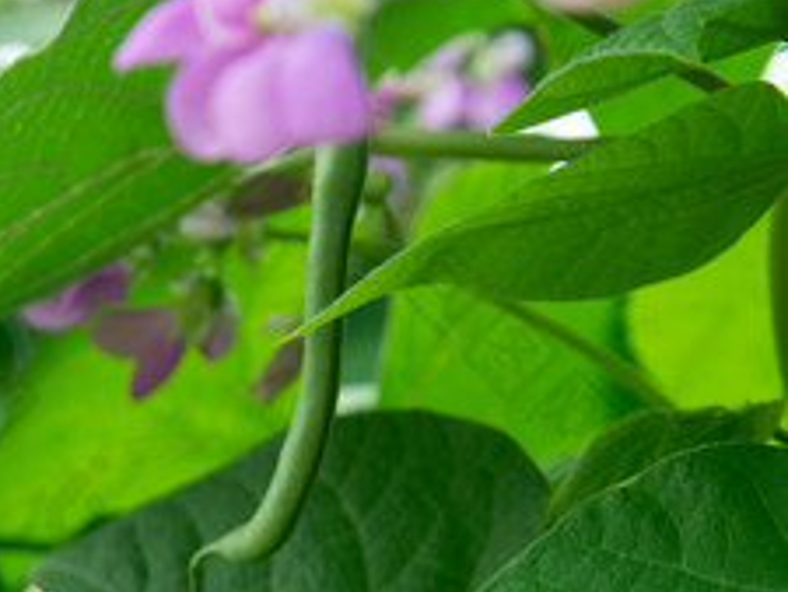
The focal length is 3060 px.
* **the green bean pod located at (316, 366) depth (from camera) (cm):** 34.1
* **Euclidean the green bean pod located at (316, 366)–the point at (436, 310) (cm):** 11.1
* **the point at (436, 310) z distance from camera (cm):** 44.8
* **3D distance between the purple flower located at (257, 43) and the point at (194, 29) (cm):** 0.9
